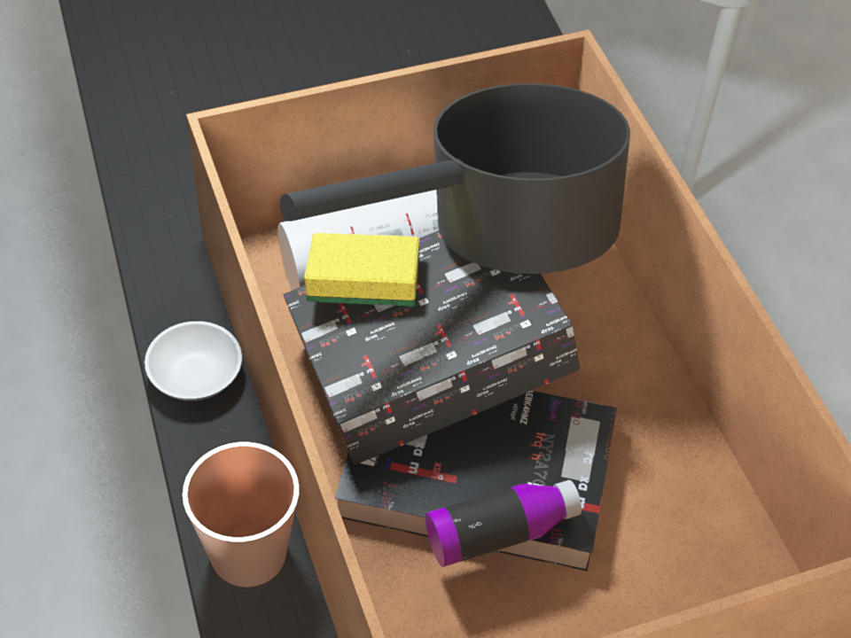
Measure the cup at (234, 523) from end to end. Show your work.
Real size: about 11.8 cm
Edges: (223, 579), (250, 443)
Size in the image = sqrt((250 - 223)^2 + (579 - 443)^2) = 139 px
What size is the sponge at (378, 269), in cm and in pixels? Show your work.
Real size: about 9.7 cm
Edges: (306, 266), (418, 271)
Size in the image = sqrt((418 - 306)^2 + (271 - 266)^2) = 112 px
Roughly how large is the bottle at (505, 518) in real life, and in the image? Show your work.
Real size: about 12.8 cm
Edges: (429, 541), (578, 496)
Size in the image = sqrt((578 - 429)^2 + (541 - 496)^2) = 156 px
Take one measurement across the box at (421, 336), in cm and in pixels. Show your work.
Real size: about 21.5 cm
Edges: (318, 380), (546, 283)
Size in the image = sqrt((546 - 318)^2 + (380 - 283)^2) = 248 px
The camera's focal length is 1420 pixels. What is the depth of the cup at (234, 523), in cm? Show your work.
Depth = focal length * real size / size in the image = 1420 * 11.8 / 139 = 120.5 cm
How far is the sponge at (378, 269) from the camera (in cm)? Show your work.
Depth = focal length * real size / size in the image = 1420 * 9.7 / 112 = 123.0 cm
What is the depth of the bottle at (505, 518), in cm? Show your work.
Depth = focal length * real size / size in the image = 1420 * 12.8 / 156 = 116.5 cm
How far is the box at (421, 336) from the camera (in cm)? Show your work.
Depth = focal length * real size / size in the image = 1420 * 21.5 / 248 = 123.1 cm
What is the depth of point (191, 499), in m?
1.14
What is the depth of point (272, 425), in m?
1.25
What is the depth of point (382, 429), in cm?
120.7
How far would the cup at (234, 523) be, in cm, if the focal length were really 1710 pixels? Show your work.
Depth = focal length * real size / size in the image = 1710 * 11.8 / 139 = 145.2 cm
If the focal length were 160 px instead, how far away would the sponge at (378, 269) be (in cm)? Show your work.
Depth = focal length * real size / size in the image = 160 * 9.7 / 112 = 13.9 cm
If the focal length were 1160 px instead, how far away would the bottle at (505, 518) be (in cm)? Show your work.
Depth = focal length * real size / size in the image = 1160 * 12.8 / 156 = 95.2 cm
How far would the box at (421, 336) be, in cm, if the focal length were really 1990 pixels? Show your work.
Depth = focal length * real size / size in the image = 1990 * 21.5 / 248 = 172.5 cm
